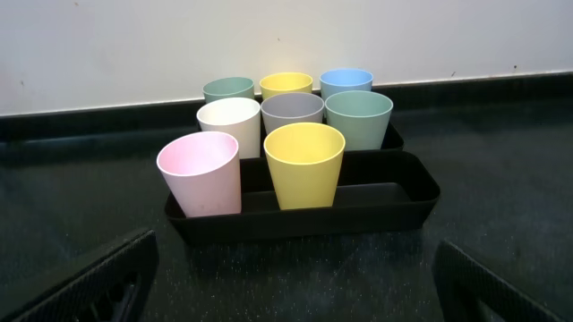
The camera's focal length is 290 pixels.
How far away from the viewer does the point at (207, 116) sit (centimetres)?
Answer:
The camera is 38.1cm from the point at (207, 116).
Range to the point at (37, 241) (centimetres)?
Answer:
32.3cm, roughly.
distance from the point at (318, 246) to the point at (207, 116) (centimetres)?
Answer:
roughly 21.7cm
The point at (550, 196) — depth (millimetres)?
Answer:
It's about 308mm away.
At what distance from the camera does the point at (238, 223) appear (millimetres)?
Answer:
281mm from the camera.
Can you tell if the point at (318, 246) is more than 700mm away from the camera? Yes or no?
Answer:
No
